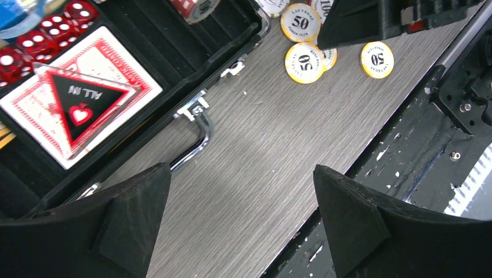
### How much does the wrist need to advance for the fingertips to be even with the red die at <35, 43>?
Approx. 8.5 cm

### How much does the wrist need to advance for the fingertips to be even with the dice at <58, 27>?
Approx. 9.7 cm

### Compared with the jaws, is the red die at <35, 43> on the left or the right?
Left

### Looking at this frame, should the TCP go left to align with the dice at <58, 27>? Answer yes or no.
Yes

